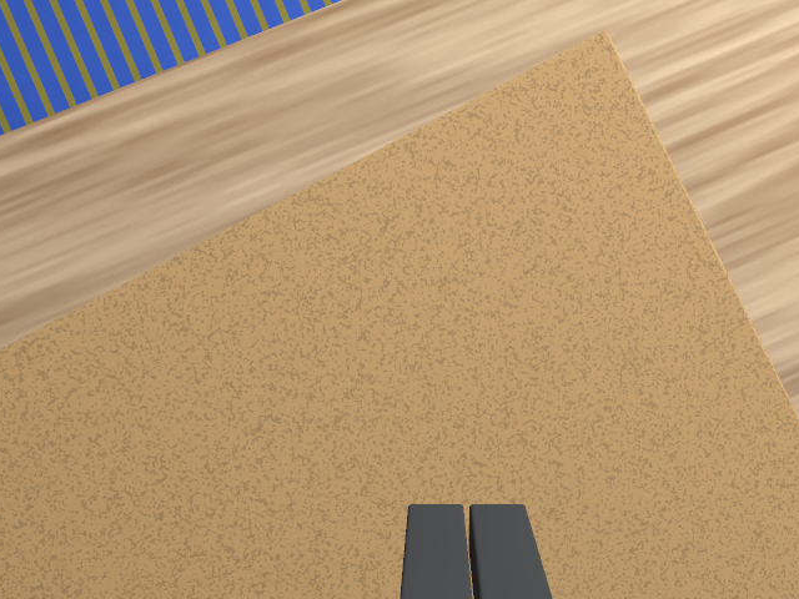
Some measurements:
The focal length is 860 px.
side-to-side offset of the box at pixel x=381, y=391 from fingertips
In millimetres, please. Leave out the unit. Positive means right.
-16
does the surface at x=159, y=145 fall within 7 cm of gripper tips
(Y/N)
N
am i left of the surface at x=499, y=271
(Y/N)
Y
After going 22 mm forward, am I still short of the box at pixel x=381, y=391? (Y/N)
Y
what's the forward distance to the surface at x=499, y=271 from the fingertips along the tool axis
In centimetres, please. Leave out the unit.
5.8
